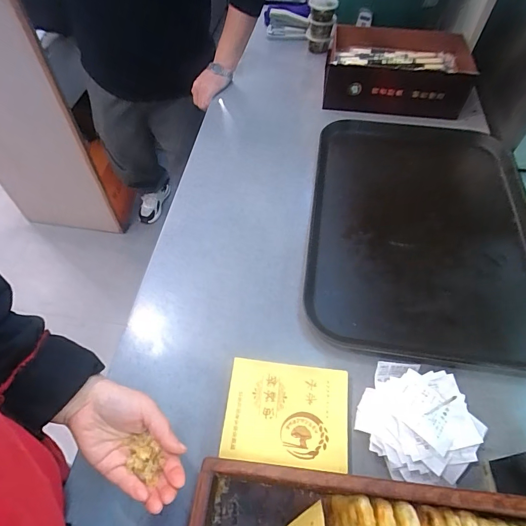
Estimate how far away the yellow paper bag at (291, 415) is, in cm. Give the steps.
Opposite edges: (225, 409), (348, 424)
True span ≈ 14.9 cm
Apparent span = √((348 - 225)² + (424 - 409)²) = 124 px
Focal length ≈ 370 px
Distance from the camera = focal length · true span / apparent span = 370 · 14.9 / 124 = 44.5 cm
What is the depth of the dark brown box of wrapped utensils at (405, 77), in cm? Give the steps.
Opposite edges: (325, 66), (477, 77)
True span ≈ 34.0 cm
Apparent span = √((477 - 325)² + (77 - 66)²) = 152 px
Distance from the camera = focal length · true span / apparent span = 370 · 34.0 / 152 = 82.8 cm
